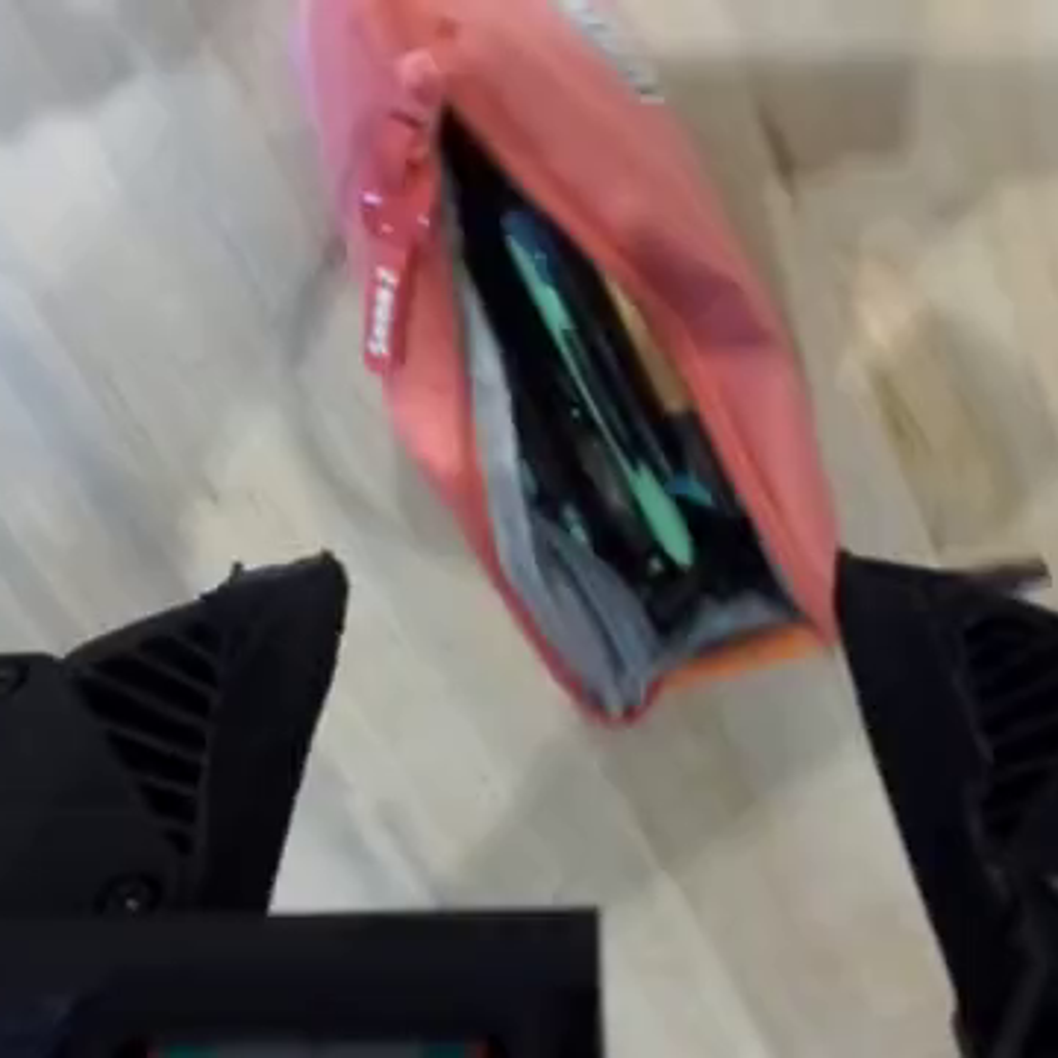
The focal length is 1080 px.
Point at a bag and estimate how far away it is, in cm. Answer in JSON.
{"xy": [574, 333], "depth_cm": 30.1}
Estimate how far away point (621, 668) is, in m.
0.314
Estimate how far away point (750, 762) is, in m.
0.396
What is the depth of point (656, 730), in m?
0.392
